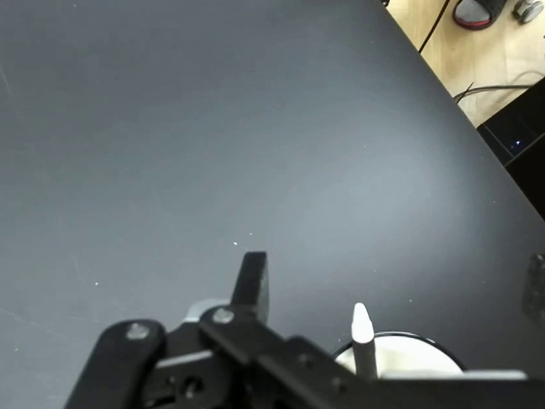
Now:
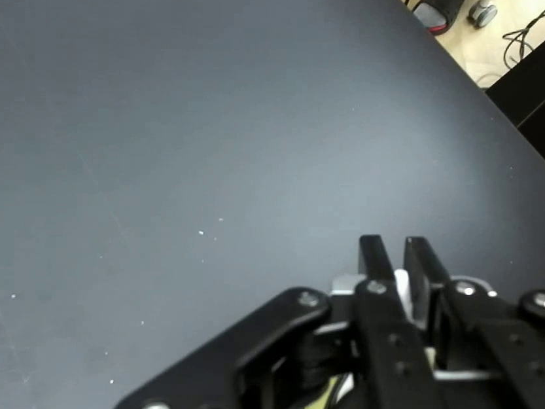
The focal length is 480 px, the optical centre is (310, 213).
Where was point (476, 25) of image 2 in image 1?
[521, 21]
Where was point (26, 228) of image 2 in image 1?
[106, 233]
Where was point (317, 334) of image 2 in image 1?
on the gripper
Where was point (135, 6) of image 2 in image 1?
[192, 53]
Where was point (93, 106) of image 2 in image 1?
[157, 137]
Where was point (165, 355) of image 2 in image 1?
hidden
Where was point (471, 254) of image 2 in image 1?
[448, 272]
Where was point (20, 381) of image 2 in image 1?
hidden
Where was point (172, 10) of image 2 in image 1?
[221, 56]
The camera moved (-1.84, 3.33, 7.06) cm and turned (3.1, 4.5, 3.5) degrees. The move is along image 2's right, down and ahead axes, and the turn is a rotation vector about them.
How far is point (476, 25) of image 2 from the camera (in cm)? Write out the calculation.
Match in image 1: (521, 21)
Lens distortion: small
Without the rotation = (521, 21) rotated by (-3.1, -4.5, -3.5) degrees = (463, 45)
Disparity in y = 45 - 25 = 20 px
Pixels from centre = 45 - 213 = -168 px
Depth = (focal length × move down - pixels from centre × move ahead) / disparity = (480 × 3.33 - (-168) × 7.06) / 20 = (1598.4 - (-1186.08)) / 20 = 2784.48 / 20 = 139.2 cm
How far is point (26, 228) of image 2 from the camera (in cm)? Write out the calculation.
Match in image 1: (106, 233)
Lens distortion: small
Without the rotation = (106, 233) rotated by (-3.1, -4.5, -3.5) degrees = (61, 275)
Disparity in y = 275 - 228 = 47 px
Pixels from centre = 275 - 213 = 62 px
Depth = (focal length × move down - pixels from centre × move ahead) / disparity = (480 × 3.33 - 62 × 7.06) / 47 = (1598.4 - 437.72) / 47 = 1160.68 / 47 = 24.7 cm
